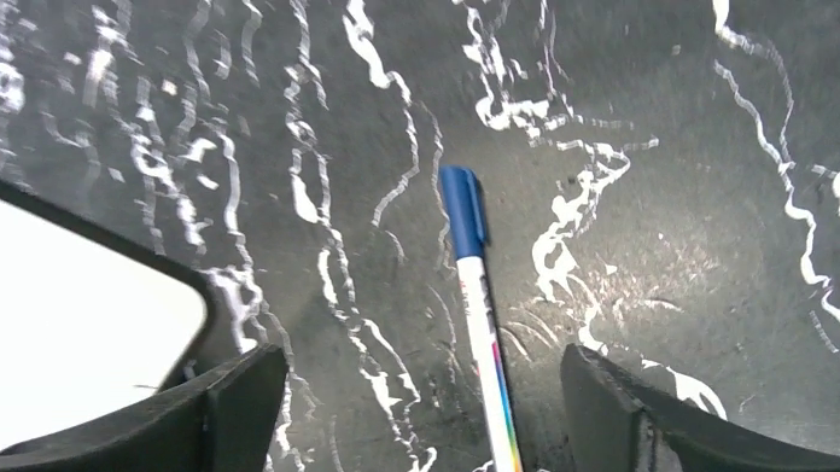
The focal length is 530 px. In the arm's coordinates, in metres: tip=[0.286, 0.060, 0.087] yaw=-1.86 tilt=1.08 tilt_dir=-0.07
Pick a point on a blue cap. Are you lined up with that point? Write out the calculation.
Blue cap: pixel (460, 192)
Spot straight below the gripper: (484, 364)
Offset right in the picture: about -0.008 m
Offset up in the picture: about 0.071 m
Picture right, in the arm's axes = (cos(yaw), sin(yaw)) = (cos(-1.86), sin(-1.86)) = (-0.285, -0.958)
Picture up, in the arm's axes = (-sin(yaw), cos(yaw)) = (0.958, -0.285)
Move = offset right * picture right + offset up * picture up = -0.008 * (-0.285, -0.958) + 0.071 * (0.958, -0.285) = (0.070, -0.013) m
Target = tip + move = (0.286, 0.060) + (0.070, -0.013) = (0.356, 0.047) m
Distance to move = sqrt(0.070^2 + (-0.013)^2) = 0.071 m
Lined up (within 0.02 m)? 0.071 >= 0.02, so no
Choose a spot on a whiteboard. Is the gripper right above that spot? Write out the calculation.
Whiteboard: pixel (69, 325)
Spot straight below the gripper: (484, 364)
Offset right in the picture: about -0.152 m
Offset up in the picture: about 0.016 m
Picture right, in the arm's axes = (cos(yaw), sin(yaw)) = (cos(-1.86), sin(-1.86)) = (-0.285, -0.958)
Picture up, in the arm's axes = (-sin(yaw), cos(yaw)) = (0.958, -0.285)
Move = offset right * picture right + offset up * picture up = -0.152 * (-0.285, -0.958) + 0.016 * (0.958, -0.285) = (0.059, 0.141) m
Target = tip + move = (0.286, 0.060) + (0.059, 0.141) = (0.345, 0.201) m
Distance to move = sqrt(0.059^2 + 0.141^2) = 0.153 m
Lined up (within 0.02 m)? 0.153 >= 0.02, so no
